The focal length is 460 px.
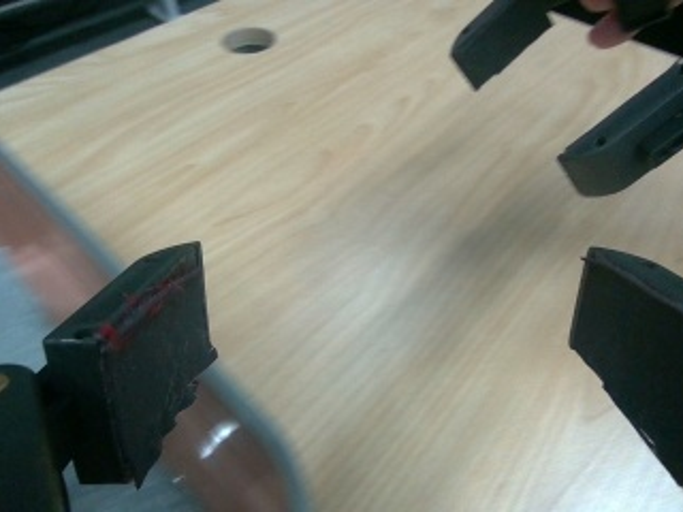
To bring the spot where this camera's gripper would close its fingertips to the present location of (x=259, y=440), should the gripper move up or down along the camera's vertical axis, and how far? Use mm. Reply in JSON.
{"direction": "down", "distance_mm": 42}

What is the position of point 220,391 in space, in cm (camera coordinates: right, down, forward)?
(-3.4, 3.8, 13.2)

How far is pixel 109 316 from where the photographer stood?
0.07m

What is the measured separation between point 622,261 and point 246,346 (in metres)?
0.19

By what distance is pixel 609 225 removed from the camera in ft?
0.96

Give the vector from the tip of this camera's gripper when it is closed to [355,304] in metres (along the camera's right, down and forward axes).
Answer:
(-0.004, 0.019, 0.142)

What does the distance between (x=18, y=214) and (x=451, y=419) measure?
24.9cm

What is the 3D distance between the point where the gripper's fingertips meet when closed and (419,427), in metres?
0.13

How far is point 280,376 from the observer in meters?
0.23

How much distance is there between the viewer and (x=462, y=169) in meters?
0.32

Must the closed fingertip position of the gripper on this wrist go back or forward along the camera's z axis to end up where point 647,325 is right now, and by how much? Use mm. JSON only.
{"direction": "back", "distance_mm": 37}

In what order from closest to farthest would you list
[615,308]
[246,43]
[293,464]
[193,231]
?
1. [615,308]
2. [293,464]
3. [193,231]
4. [246,43]

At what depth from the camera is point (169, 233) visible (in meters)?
0.29

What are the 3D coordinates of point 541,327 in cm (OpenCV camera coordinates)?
(10.7, 3.8, 24.6)

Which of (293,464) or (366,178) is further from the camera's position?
(366,178)

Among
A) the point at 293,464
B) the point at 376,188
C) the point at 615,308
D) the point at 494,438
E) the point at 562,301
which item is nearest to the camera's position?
the point at 615,308

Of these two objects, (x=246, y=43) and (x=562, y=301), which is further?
(x=246, y=43)

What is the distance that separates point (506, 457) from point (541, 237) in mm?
138

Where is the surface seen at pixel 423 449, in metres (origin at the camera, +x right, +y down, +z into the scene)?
(0.037, 0.087, 0.208)

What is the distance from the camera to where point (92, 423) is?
66 mm

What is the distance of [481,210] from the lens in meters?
0.30

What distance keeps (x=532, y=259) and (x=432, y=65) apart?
0.719 feet

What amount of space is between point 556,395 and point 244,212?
206mm

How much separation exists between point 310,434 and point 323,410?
12 millimetres

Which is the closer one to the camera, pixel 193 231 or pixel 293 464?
pixel 293 464

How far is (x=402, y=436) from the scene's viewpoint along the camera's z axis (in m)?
0.21

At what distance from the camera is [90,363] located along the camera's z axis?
6.3cm
